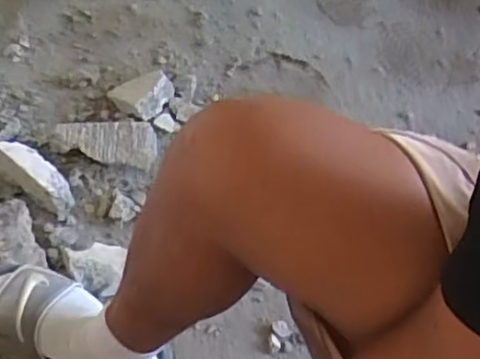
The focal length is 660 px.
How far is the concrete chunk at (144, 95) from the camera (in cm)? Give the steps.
Opposite edges: (118, 109), (172, 82)
True span ≈ 8.7 cm
Apparent span = sqrt((172 - 118)^2 + (109 - 82)^2) = 60 px
Distance = focal length * true span / apparent span = 660 * 8.7 / 60 = 95.7 cm
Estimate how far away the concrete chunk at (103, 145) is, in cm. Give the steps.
Opposite edges: (52, 132), (157, 149)
True span ≈ 14.8 cm
Apparent span = sqrt((157 - 52)^2 + (149 - 132)^2) = 106 px
Distance = focal length * true span / apparent span = 660 * 14.8 / 106 = 92.2 cm
